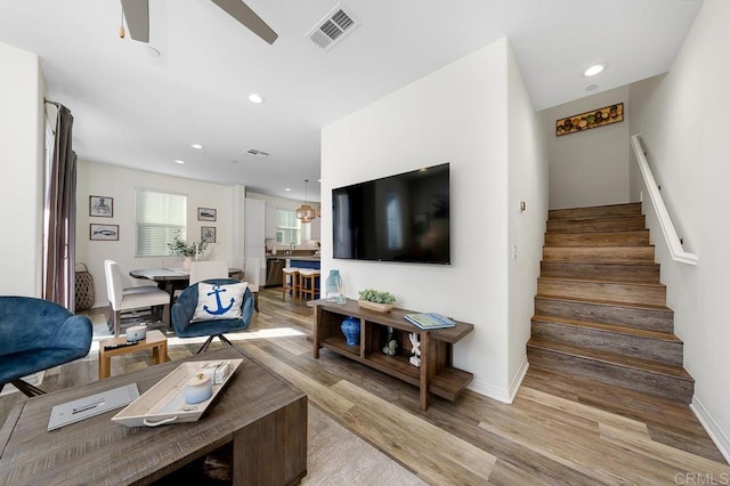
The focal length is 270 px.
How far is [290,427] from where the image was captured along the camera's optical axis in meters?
1.19

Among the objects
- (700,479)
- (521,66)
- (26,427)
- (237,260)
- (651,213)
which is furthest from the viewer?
(237,260)

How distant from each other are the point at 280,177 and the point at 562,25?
16.9 ft

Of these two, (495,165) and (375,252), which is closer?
(495,165)

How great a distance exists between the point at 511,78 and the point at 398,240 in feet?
5.01

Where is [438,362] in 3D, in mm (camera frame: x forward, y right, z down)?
(2121, 588, 953)

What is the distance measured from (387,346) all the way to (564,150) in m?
4.72

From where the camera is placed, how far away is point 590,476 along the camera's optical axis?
4.32 ft

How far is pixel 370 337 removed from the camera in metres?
2.40

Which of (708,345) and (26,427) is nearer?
(26,427)

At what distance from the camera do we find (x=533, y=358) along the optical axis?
97.0 inches

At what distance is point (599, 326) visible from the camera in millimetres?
2398

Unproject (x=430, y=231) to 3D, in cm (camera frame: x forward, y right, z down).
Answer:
(224, 55, -10)

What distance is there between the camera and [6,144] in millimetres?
2076

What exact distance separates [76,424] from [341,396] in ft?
4.71

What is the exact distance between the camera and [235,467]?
1015 mm

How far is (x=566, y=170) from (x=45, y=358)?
6592 mm

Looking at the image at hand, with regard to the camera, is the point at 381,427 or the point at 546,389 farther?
the point at 546,389

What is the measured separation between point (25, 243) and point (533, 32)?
4.21 meters

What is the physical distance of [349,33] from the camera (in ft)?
6.24

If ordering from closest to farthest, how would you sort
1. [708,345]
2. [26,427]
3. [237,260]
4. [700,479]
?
[26,427]
[700,479]
[708,345]
[237,260]

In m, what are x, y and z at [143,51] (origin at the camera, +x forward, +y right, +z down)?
(2.08, -1.74, -1.50)

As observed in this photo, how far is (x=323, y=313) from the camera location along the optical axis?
276 centimetres
